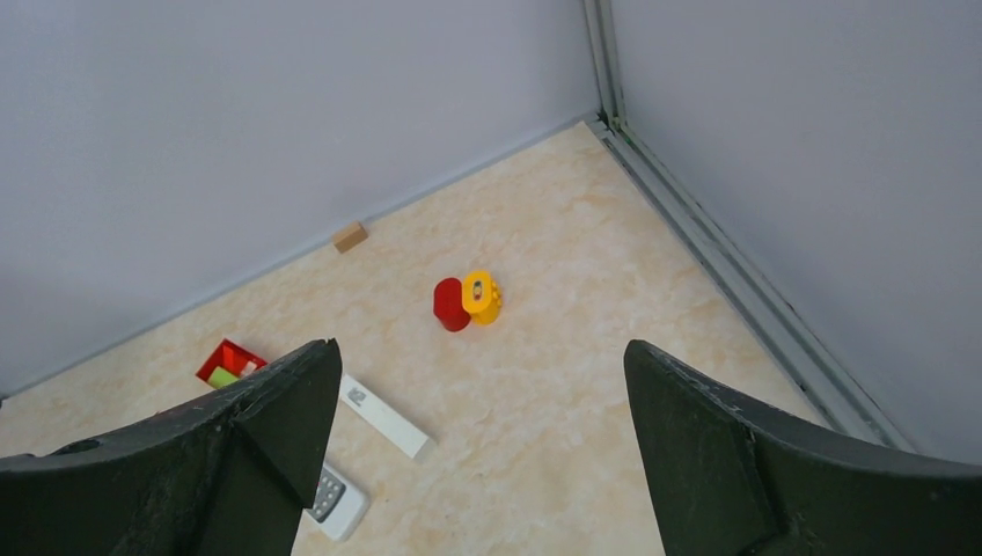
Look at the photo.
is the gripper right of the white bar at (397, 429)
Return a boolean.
true
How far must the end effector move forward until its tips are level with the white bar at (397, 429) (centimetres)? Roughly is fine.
15 cm
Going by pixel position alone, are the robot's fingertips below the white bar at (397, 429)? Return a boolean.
false
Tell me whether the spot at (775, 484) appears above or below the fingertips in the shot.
below
